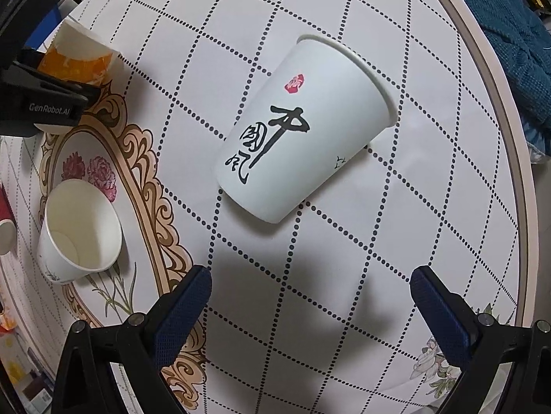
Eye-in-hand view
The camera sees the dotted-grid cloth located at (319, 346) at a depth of 18.1 centimetres.
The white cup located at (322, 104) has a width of 5.9 centimetres.
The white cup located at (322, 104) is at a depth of 10.3 centimetres.
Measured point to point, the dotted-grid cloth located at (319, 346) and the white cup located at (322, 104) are 18.8 centimetres apart.
